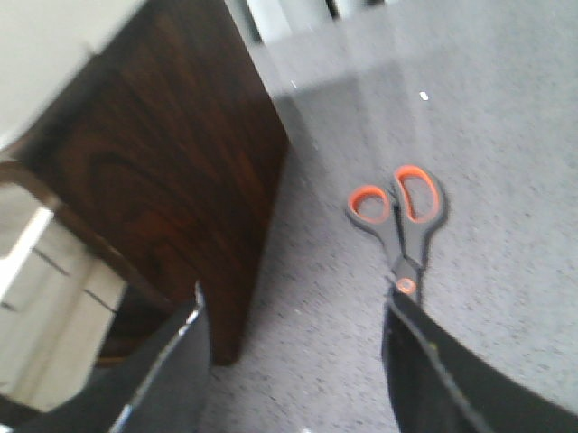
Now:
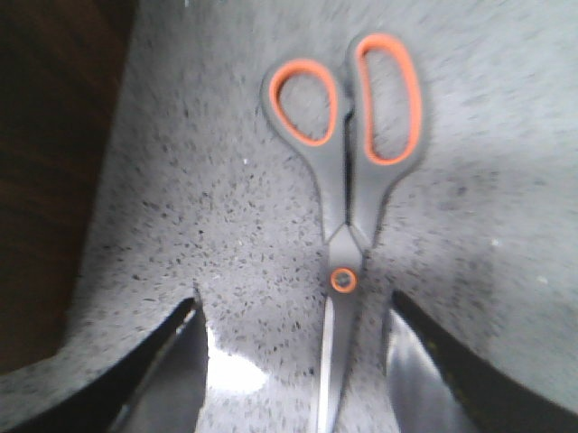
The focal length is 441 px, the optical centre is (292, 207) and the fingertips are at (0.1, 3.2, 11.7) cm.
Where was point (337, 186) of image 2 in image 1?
[394, 238]
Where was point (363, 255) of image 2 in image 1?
[418, 272]
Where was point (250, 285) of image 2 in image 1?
[349, 305]
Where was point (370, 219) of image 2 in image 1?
[419, 251]
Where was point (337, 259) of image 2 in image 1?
[400, 275]
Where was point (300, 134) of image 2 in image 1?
[369, 219]
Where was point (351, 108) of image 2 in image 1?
[397, 203]
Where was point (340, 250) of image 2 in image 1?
[401, 270]
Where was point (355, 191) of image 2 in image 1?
[406, 240]
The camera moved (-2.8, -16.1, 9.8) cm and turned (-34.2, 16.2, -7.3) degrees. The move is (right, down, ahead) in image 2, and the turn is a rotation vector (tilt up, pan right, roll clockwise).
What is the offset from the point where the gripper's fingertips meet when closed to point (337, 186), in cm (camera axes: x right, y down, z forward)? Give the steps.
Match in image 1: (394, 238)
Lens distortion: small
With the camera's turn undone = (394, 238) rotated by (34.2, -16.2, 7.3) degrees = (283, -41)
Parallax in y = -41 − 186 = -227 px
Pixels from centre = -41 − 207 = -248 px
Depth = (focal length × move down − pixels from centre × move ahead) / parallax = (441 × (-16.1) − (-248) × 9.8) / (-227) = (-7100.1 − (-2430.4)) / (-227) = -4669.7 / (-227) = 20.6 cm
Right of the camera = (x − centre x) × depth / focal length = (337 − 292) × 20.6 / 441 = 2.1 cm
Down from the camera = (y − centre y) × depth / focal length = (186 − 207) × 20.6 / 441 = -1.0 cm
Offset = (right, down, depth) − fingertips = (2.1, -1.0, 20.6) − (0.1, 3.2, 11.7) = (2.0, -4.2, 8.9) cm
Between the fingers? no
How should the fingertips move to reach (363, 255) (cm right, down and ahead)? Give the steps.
Match in image 1: (418, 272)
Lens distortion: small
With the camera's turn undone = (418, 272) rotated by (34.2, -16.2, 7.3) degrees = (300, 4)
Parallax in y = 4 − 255 = -251 px
Pixels from centre = 4 − 207 = -203 px
Depth = (focal length × move down − pixels from centre × move ahead) / parallax = (441 × (-16.1) − (-203) × 9.8) / (-251) = (-7100.1 − (-1989.4)) / (-251) = -5110.7 / (-251) = 20.4 cm
Right of the camera = (x − centre x) × depth / focal length = (363 − 292) × 20.4 / 441 = 3.3 cm
Down from the camera = (y − centre y) × depth / focal length = (255 − 207) × 20.4 / 441 = 2.2 cm
Offset = (right, down, depth) − fingertips = (3.3, 2.2, 20.4) − (0.1, 3.2, 11.7) = (3.2, -1.0, 8.7) cm
Between the fingers? no
